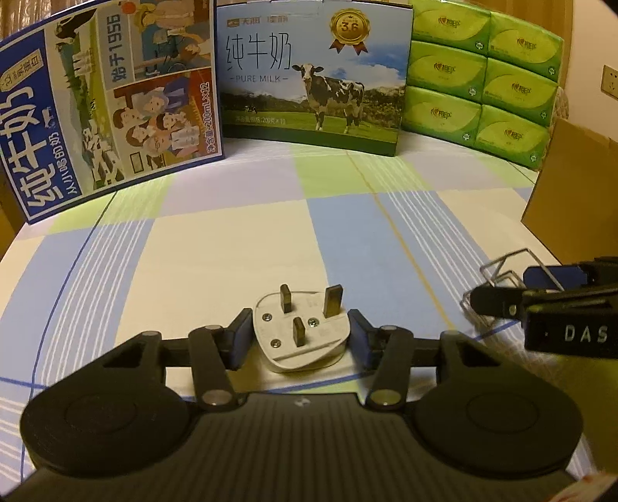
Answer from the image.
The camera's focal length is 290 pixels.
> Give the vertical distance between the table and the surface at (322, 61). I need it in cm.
11.5 cm.
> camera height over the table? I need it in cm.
14.9 cm.
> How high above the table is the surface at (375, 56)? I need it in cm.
12.8 cm.
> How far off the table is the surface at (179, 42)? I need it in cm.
15.3 cm.
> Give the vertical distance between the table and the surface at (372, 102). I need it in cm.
7.0 cm.
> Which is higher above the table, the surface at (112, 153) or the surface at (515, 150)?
The surface at (112, 153).
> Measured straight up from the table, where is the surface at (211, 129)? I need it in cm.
4.3 cm.
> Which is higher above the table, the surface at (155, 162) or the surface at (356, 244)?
The surface at (155, 162).
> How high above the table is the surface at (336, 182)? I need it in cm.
0.0 cm.
